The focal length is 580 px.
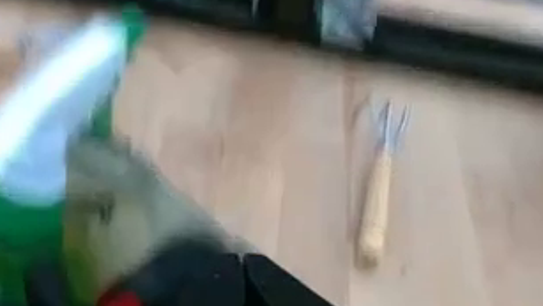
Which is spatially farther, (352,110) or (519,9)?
(519,9)

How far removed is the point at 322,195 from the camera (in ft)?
1.40

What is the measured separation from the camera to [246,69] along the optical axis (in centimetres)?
51.4

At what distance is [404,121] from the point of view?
1.659 ft

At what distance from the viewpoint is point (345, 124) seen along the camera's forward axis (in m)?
0.49

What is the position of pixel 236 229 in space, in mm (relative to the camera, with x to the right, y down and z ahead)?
(-25, 51, 385)

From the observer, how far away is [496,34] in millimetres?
603

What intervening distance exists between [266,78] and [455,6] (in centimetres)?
25.4

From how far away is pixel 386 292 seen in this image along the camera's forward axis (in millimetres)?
377

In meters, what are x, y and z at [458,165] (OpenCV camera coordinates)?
(0.146, 0.011, 0.482)

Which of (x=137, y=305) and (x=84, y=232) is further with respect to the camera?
(x=84, y=232)

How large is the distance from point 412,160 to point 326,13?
16.3 cm

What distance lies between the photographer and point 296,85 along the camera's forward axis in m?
0.51

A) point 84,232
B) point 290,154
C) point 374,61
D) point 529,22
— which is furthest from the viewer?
point 529,22

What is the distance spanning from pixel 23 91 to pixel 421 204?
330 millimetres

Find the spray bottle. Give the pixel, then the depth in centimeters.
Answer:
(23, 184), 18.3 centimeters

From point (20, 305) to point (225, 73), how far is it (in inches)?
13.75

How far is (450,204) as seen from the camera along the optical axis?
44.9cm
